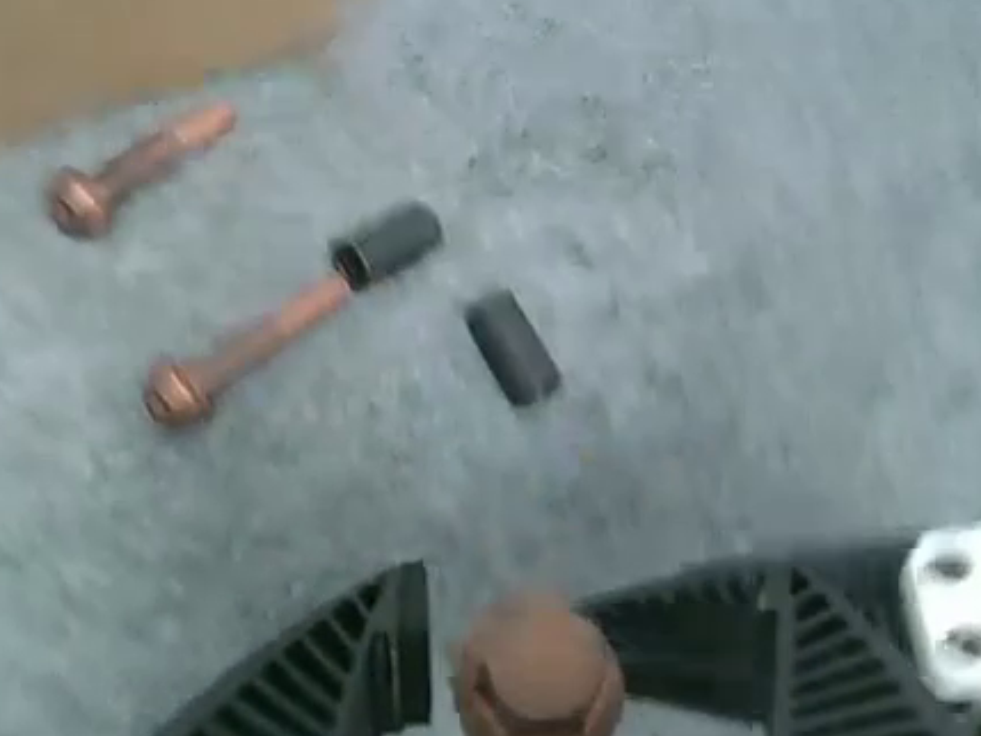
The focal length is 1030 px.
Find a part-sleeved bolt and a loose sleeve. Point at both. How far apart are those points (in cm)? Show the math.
Part-sleeved bolt: at (257, 341), depth: about 30.1 cm
Loose sleeve: at (513, 350), depth: about 32.6 cm
Offset in the image plane: about 7.5 cm
Depth offset = 32.6 - 30.1 = 2.5 cm
Total distance = sqrt(offset in the image plane^2 + depth offset^2) = sqrt(7.5^2 + 2.5^2) = 7.9 cm
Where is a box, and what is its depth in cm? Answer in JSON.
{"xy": [65, 33], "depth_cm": 28.2}
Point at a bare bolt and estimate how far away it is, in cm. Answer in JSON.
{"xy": [142, 168], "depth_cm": 31.3}
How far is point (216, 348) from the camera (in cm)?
29.6
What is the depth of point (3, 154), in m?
0.309
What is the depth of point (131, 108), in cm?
33.1
